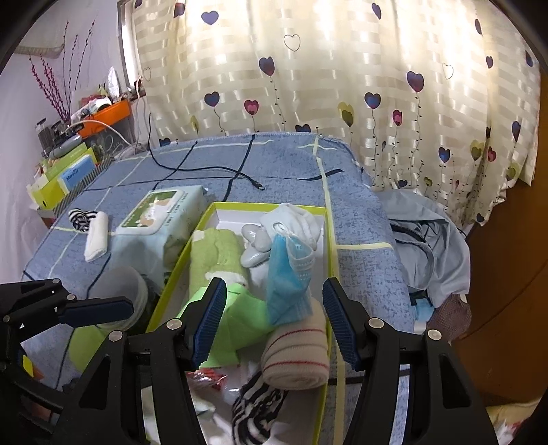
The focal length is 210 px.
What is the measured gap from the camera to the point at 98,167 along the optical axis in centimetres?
51.4

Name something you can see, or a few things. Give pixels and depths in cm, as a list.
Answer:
- upright blue mask (285, 284): 12.7 cm
- yellow-rimmed box (332, 246): 20.9 cm
- rolled sock (296, 356): 11.2 cm

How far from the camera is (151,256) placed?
0.184 m

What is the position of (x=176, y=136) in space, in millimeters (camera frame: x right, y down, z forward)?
(-321, -311, 599)

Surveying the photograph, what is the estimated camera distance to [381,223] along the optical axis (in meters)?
0.267

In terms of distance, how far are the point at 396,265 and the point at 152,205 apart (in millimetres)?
300

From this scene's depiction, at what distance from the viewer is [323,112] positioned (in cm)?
52.2

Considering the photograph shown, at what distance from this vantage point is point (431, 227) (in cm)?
50.4

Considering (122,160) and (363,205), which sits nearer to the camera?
(363,205)

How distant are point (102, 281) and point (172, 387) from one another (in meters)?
0.178

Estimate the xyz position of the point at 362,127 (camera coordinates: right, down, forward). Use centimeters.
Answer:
(25.4, -28.8, 50.4)

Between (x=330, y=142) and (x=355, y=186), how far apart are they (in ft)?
0.628

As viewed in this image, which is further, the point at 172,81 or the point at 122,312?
the point at 172,81

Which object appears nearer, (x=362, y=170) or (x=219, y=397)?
(x=219, y=397)

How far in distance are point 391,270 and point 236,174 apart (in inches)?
12.29

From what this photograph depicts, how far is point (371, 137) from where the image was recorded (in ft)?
1.679

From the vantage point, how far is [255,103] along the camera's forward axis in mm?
541

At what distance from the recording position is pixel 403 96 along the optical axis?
0.427 meters
